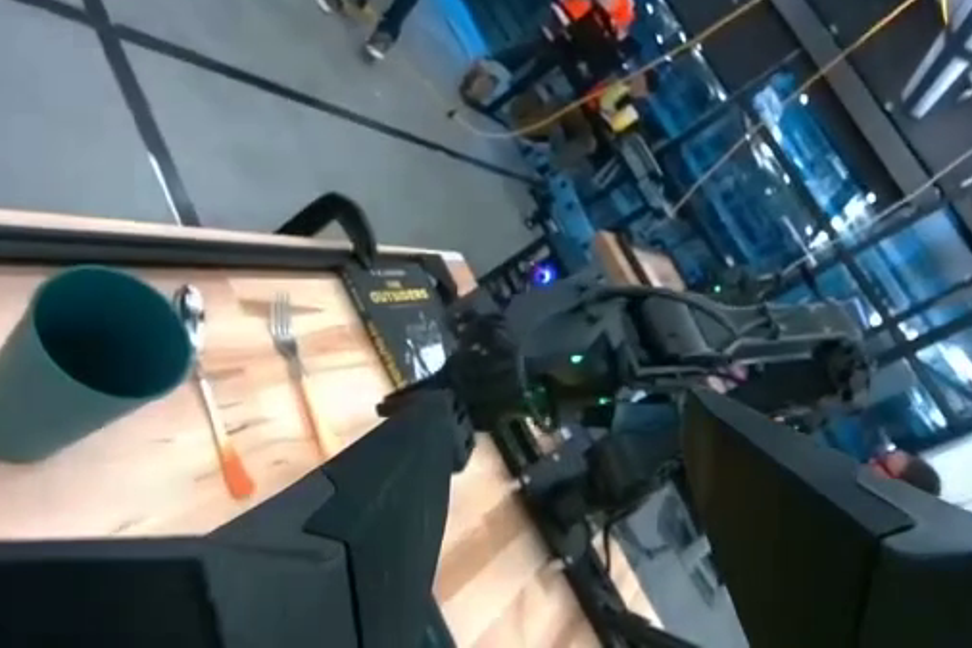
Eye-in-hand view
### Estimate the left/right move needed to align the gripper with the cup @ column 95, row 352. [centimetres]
I'd say 25.4 cm to the left.

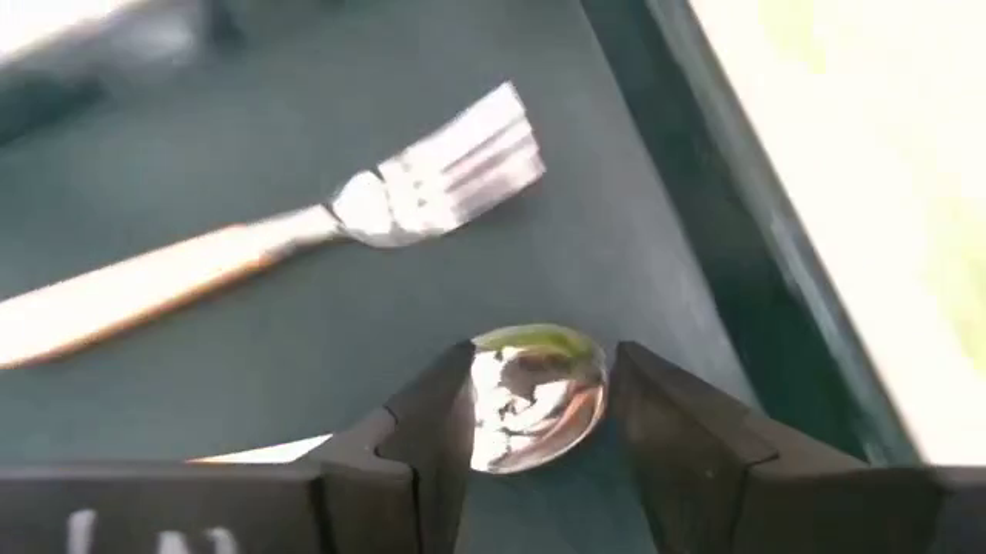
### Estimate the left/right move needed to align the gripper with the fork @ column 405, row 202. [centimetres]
I'd say 3.9 cm to the left.

